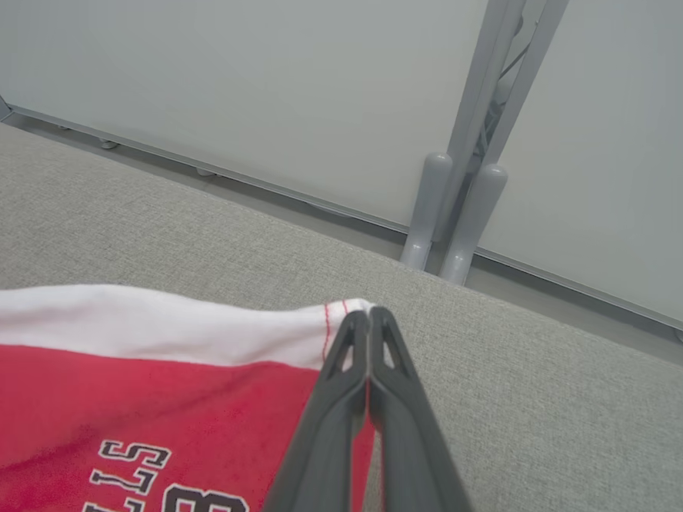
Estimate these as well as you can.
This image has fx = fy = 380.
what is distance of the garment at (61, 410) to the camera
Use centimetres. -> 17.4 centimetres.
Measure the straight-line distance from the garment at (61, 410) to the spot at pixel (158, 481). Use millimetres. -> 59 millimetres
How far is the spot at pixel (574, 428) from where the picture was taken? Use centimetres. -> Depth: 18.1 centimetres.
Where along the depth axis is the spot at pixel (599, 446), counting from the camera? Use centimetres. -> Roughly 17.5 centimetres.
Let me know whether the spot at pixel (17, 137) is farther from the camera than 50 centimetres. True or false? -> False.
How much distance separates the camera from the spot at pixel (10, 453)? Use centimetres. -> Estimated at 16.5 centimetres.
